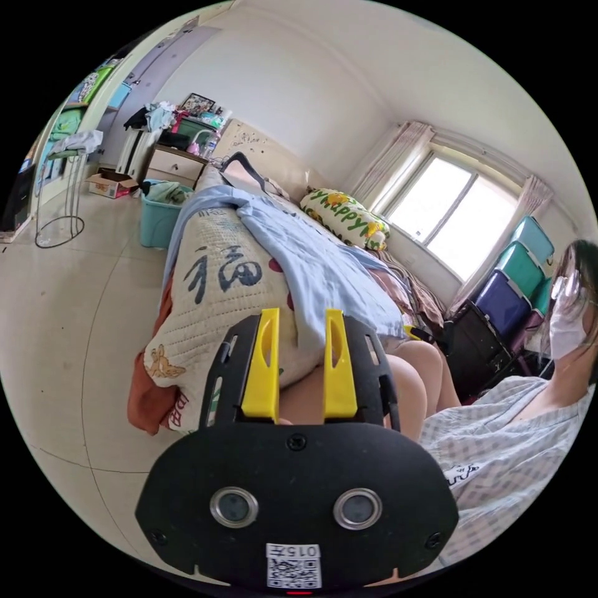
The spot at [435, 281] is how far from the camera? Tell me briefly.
Roughly 1554 millimetres.

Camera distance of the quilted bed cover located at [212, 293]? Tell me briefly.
Maybe 173 millimetres.

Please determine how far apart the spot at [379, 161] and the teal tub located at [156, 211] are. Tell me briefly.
Looks like 2759 millimetres.

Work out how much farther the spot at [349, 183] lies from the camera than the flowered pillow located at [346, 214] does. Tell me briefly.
Around 553 millimetres deeper.

